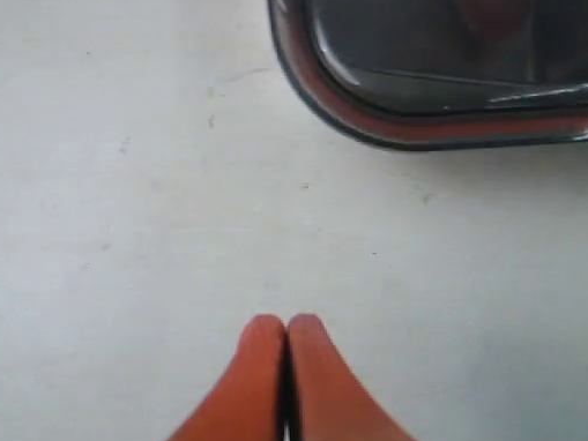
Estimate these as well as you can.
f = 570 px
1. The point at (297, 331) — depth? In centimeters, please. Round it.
I'd estimate 11 cm.
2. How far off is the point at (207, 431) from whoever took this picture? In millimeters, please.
The point at (207, 431) sits about 76 mm away.
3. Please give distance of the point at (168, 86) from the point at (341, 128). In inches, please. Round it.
Roughly 4 in in a straight line.
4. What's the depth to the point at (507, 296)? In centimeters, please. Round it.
The depth is 23 cm.
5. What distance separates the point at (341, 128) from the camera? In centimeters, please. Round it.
I'd say 17 cm.
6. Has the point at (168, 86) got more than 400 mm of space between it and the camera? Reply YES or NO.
NO
